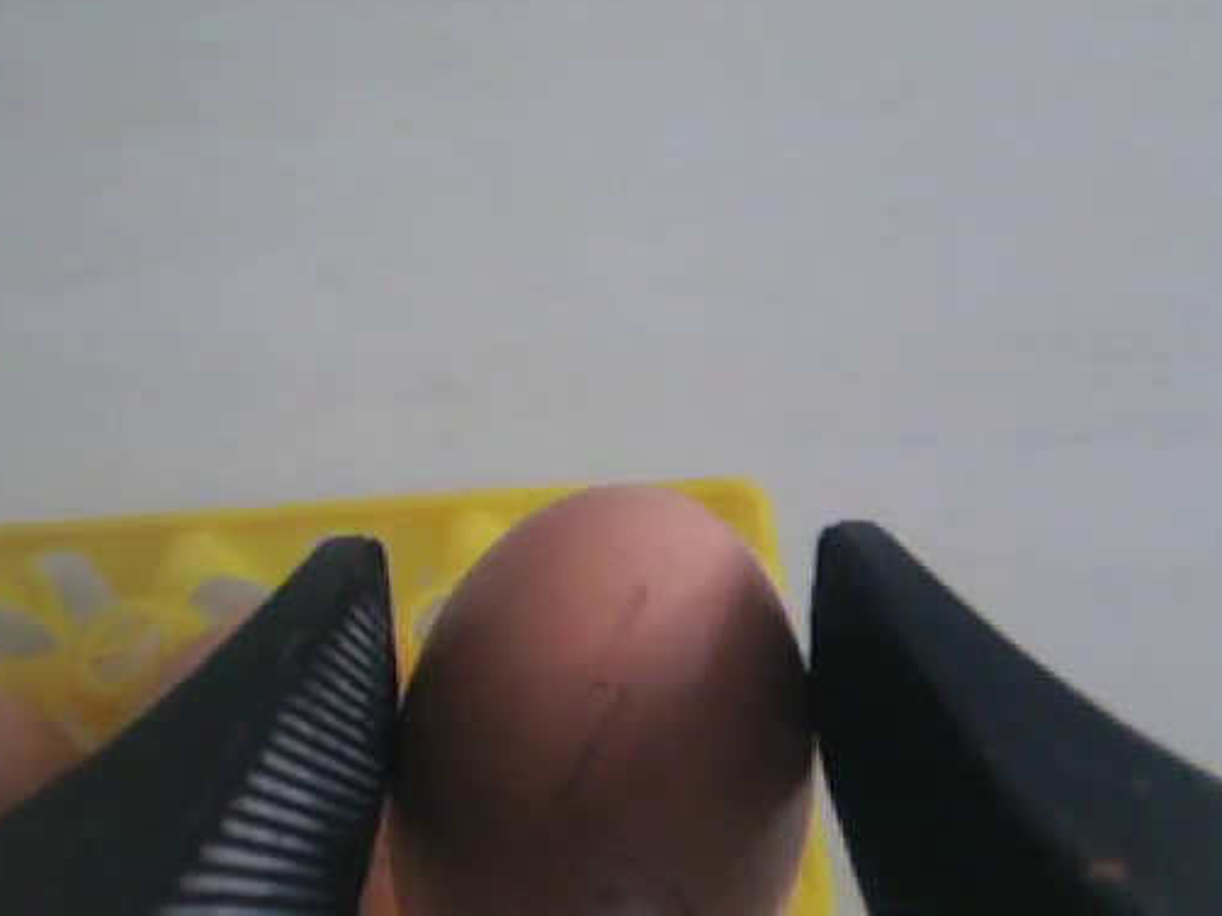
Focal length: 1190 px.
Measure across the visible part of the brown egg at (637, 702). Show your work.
Physical span ≈ 3.7 cm
Edge pixels: (404, 702), (805, 702)
Span in the image = 805 - 404 = 401 px
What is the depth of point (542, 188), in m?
0.278
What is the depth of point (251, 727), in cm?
8.2
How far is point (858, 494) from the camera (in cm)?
23.2
